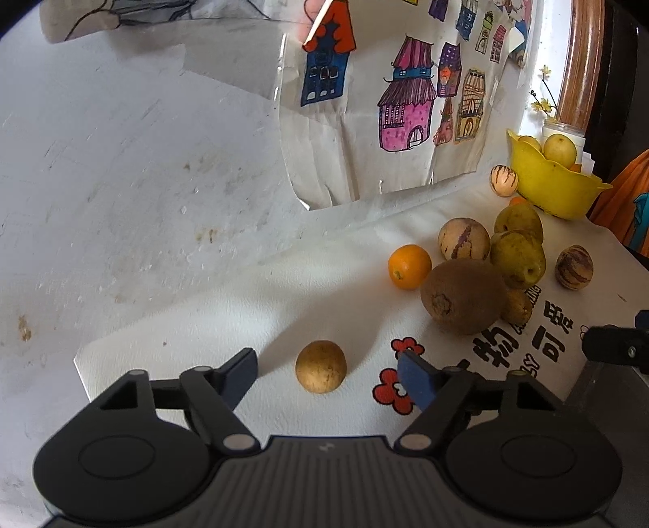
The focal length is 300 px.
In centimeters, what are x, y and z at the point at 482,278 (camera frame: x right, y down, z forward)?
(10.1, -0.2, 17.7)

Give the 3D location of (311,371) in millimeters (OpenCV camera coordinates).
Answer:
(-7, 45, 146)

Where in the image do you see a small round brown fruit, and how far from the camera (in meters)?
(321,366), 0.146 meters

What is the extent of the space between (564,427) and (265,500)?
0.238 feet

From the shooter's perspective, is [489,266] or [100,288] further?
[489,266]

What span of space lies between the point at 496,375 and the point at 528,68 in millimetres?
572

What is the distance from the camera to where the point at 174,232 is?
0.558 feet

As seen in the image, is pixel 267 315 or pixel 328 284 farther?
pixel 328 284

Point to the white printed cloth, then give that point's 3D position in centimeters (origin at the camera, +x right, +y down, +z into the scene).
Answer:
(202, 325), at (-7.8, 2.7, 17.6)

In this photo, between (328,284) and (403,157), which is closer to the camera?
(328,284)

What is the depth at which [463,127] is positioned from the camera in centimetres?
31.1

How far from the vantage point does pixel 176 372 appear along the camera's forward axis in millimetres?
150

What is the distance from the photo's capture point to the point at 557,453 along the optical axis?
4.4 centimetres

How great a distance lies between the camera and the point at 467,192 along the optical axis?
39.7cm

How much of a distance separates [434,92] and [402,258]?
0.582ft

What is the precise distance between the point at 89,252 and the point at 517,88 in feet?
2.08

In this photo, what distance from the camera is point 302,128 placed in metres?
0.18

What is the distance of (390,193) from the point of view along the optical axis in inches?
11.39

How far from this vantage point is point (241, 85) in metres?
0.14

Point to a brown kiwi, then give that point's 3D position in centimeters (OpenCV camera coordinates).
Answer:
[463,296], at (8.4, 0.9, 17.2)
